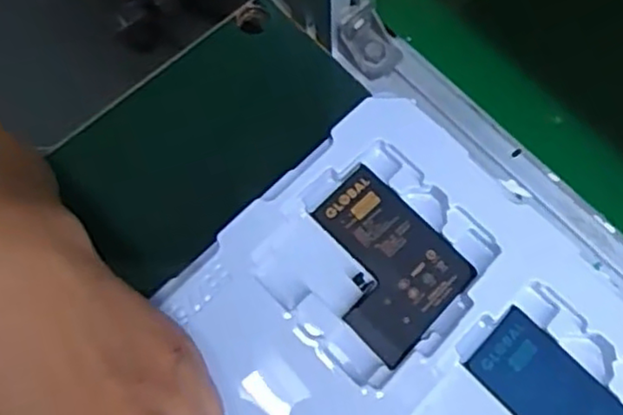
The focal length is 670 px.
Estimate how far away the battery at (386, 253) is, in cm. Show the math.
Opposite edges: (317, 205), (434, 322)
Real size ≈ 7.9 cm
Apparent size = √((434 − 317)² + (322 − 205)²) = 165 px
Distance = focal length × real size ÷ apparent size = 670 × 7.9 ÷ 165 = 32.1 cm
